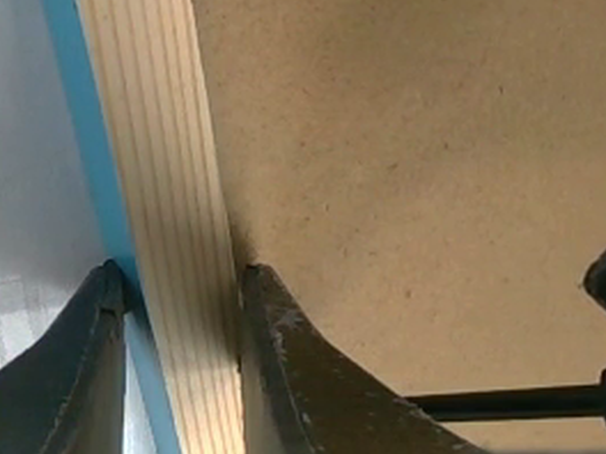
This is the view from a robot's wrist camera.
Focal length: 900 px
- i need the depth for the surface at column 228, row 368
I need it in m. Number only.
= 0.143
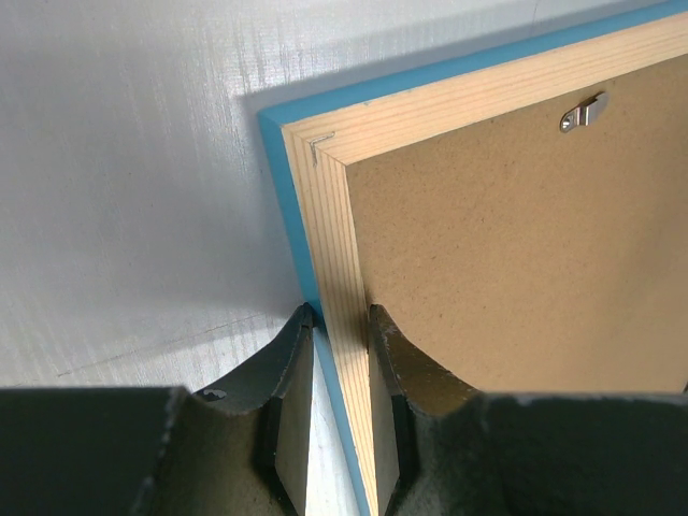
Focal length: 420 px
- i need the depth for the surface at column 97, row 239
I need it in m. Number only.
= 0.106
